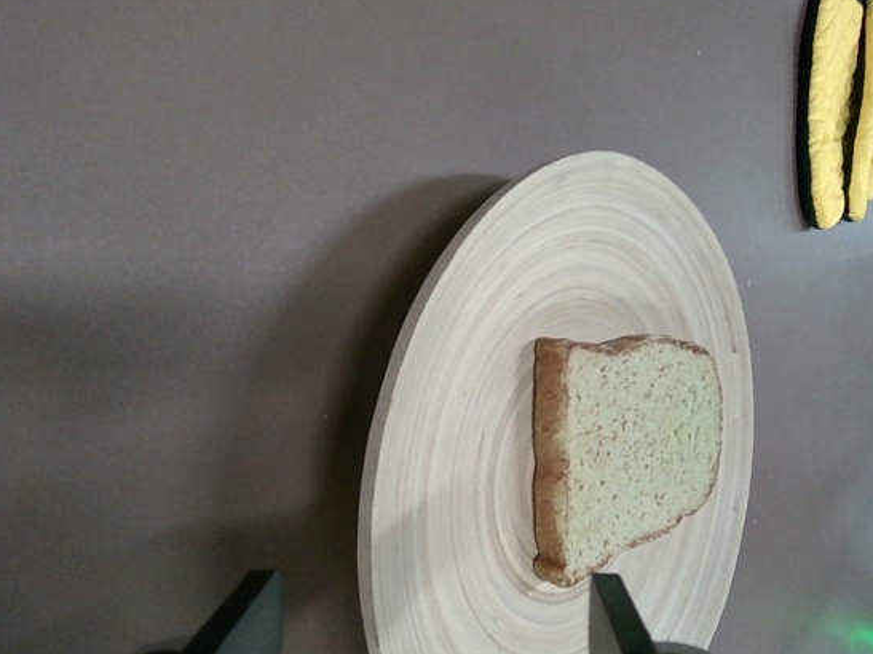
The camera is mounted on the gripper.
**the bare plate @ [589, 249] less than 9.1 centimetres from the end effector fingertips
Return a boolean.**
false

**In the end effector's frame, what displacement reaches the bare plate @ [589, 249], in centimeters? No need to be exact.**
The gripper should go 7 centimetres right, 11 centimetres up and 15 centimetres forward.

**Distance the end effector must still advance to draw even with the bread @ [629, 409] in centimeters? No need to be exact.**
Close to 16 centimetres.

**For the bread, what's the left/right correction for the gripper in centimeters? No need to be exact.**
9 centimetres right to line up with the bread.

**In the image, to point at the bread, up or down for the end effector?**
Shift up, then it points at the bread.

